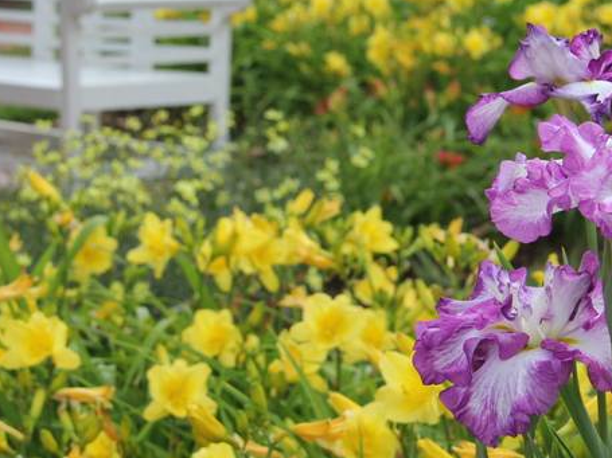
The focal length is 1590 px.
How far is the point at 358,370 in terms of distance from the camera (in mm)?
2345

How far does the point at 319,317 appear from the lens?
1.95 meters

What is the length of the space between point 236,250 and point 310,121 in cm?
294

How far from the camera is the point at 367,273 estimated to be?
7.69ft

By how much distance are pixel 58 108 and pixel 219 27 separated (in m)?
0.70

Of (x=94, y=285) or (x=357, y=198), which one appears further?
(x=357, y=198)

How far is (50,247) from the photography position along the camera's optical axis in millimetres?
2401

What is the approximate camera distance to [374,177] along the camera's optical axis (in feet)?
14.7

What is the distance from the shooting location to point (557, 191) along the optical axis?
1.11m

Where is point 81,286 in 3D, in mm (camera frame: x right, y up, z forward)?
(-355, -91, 2529)

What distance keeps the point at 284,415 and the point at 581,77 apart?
108cm

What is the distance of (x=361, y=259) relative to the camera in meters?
2.40

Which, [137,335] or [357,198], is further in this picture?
[357,198]

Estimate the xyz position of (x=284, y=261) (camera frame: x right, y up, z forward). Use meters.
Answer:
(-0.03, -0.05, 2.29)

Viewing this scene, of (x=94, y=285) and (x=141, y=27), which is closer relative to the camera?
(x=94, y=285)

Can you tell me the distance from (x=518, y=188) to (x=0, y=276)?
5.02 ft

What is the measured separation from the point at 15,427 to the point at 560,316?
1181 millimetres

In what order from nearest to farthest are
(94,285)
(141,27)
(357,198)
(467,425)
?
(467,425), (94,285), (357,198), (141,27)

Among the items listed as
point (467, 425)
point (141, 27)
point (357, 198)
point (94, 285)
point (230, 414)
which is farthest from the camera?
point (141, 27)

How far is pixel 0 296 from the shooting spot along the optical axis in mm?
2093

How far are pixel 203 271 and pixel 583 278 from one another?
118 centimetres

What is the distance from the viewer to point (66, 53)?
4.95 meters

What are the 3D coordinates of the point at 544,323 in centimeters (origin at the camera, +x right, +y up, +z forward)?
(18, -7, 118)
